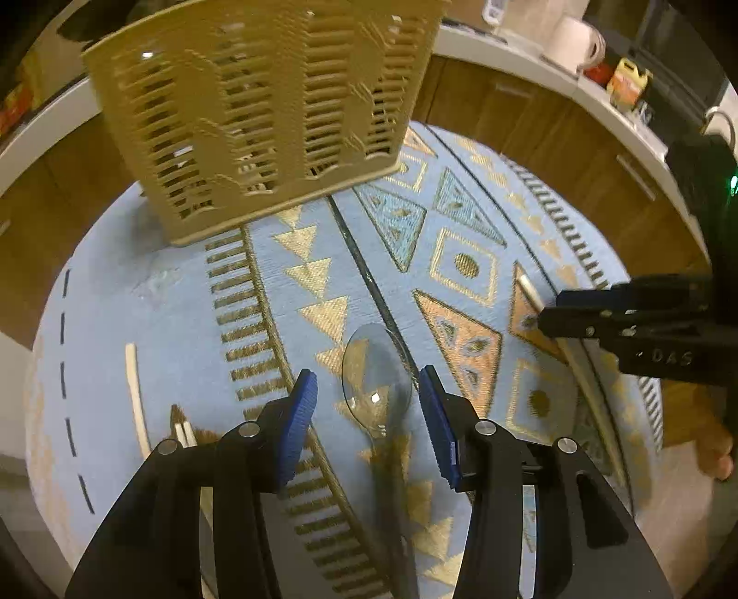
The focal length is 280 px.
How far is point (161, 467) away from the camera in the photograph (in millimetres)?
54

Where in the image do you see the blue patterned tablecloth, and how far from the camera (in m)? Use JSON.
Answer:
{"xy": [138, 295], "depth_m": 0.139}

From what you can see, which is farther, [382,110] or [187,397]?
[382,110]

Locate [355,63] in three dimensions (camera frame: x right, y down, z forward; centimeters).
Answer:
(-0.7, -12.4, 10.5)

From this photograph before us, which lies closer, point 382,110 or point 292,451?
point 292,451

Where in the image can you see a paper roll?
(576, 41)

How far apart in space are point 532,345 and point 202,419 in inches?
7.79

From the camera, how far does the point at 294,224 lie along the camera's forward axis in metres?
0.174

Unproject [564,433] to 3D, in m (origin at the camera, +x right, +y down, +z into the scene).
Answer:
(0.128, 0.083, 0.139)

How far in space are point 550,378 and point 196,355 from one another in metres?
0.214

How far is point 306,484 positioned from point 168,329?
11.4 cm

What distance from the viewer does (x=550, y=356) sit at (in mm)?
160

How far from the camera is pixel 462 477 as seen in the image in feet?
0.201

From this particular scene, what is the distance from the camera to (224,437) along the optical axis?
0.070 metres

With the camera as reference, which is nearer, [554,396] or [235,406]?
[235,406]

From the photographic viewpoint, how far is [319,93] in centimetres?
11.5

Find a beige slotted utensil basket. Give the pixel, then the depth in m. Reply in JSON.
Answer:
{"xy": [258, 115], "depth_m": 0.110}

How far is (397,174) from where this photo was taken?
0.207 metres

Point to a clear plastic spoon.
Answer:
[376, 387]

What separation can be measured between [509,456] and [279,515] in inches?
4.36

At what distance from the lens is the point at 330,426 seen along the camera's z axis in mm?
128
